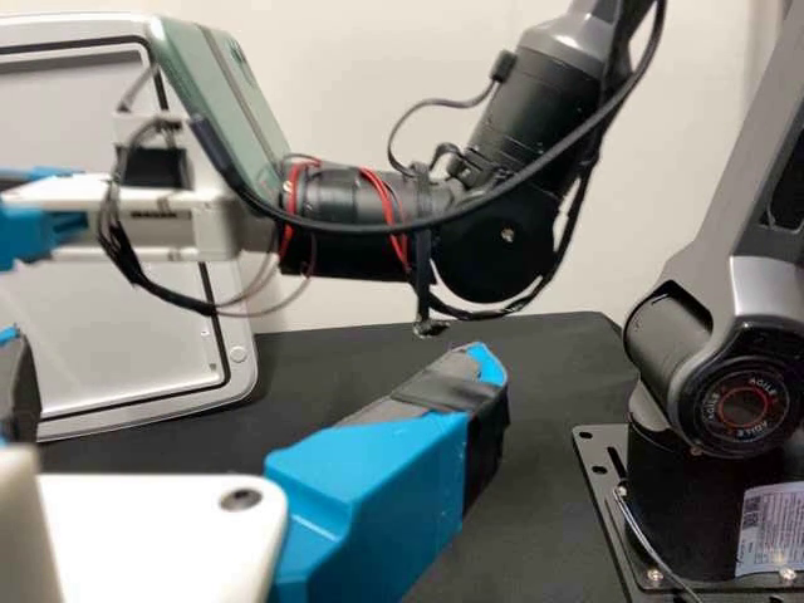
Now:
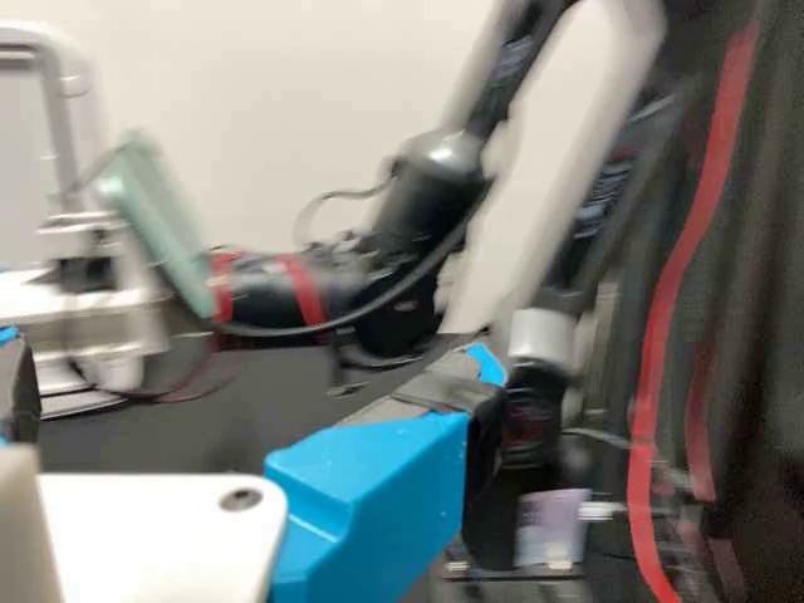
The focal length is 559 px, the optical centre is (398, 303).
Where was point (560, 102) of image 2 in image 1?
[684, 46]
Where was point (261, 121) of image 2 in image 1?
[354, 104]
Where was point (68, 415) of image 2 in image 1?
[185, 417]
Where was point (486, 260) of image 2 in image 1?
[602, 234]
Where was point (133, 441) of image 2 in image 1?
[251, 441]
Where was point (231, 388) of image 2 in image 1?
[341, 384]
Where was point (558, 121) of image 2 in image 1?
[681, 68]
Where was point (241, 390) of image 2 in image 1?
[351, 385]
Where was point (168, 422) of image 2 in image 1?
[283, 421]
